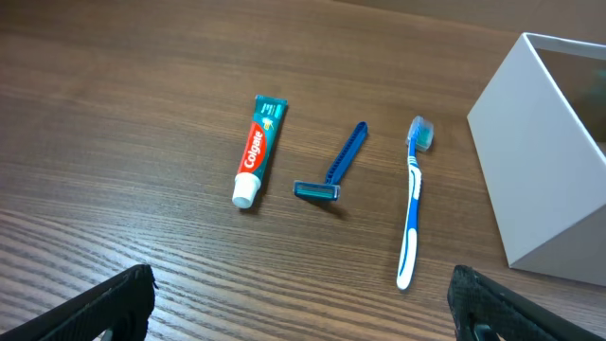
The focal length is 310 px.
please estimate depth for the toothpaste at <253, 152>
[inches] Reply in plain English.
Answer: The distance between the lens and the toothpaste at <253, 152> is 10.6in.
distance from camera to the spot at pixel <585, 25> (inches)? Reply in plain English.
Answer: Looking through the camera, the spot at pixel <585, 25> is about 19.8in away.
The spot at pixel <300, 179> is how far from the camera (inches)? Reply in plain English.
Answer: The spot at pixel <300, 179> sits 11.0in from the camera.
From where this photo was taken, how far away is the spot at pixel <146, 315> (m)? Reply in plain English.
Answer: The z-distance from the camera to the spot at pixel <146, 315> is 0.091m.
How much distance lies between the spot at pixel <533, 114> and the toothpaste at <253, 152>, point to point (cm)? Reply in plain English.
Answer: Between the spot at pixel <533, 114> and the toothpaste at <253, 152>, the distance is 22.7cm.
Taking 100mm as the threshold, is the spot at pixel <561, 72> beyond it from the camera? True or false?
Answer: True
